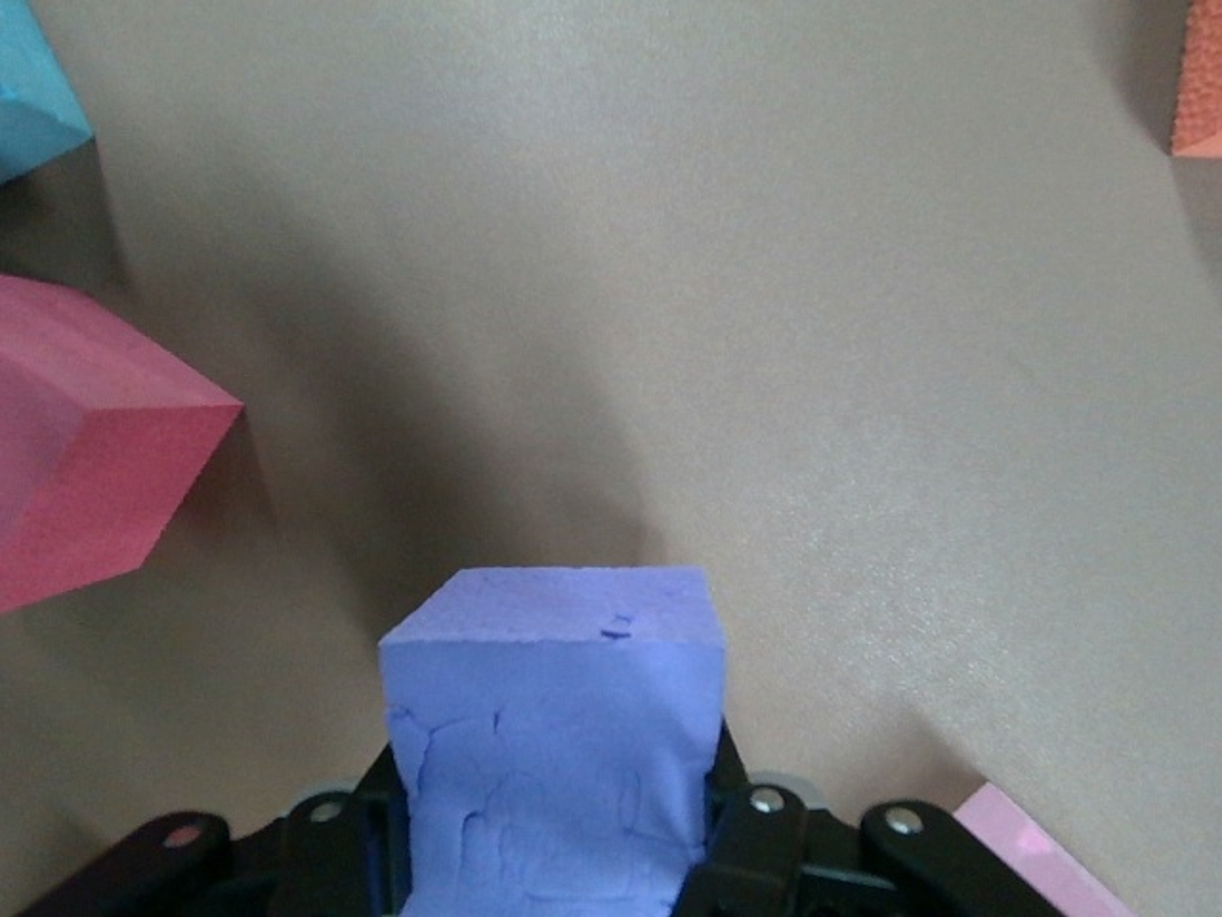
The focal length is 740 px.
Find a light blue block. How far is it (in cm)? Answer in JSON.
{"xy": [44, 125], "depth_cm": 19.7}
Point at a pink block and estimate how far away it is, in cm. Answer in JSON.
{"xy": [111, 425], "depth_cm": 16.2}
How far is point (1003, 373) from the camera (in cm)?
20.1
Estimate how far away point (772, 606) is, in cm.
20.8
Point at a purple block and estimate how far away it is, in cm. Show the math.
Pixel: (554, 692)
Opposite edges: (392, 742), (715, 742)
Apparent size = 715 - 392 = 323 px
Physical size ≈ 5.3 cm
Distance from the camera = focal length * physical size / apparent size = 740 * 5.3 / 323 = 12.1 cm
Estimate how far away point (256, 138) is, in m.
0.206
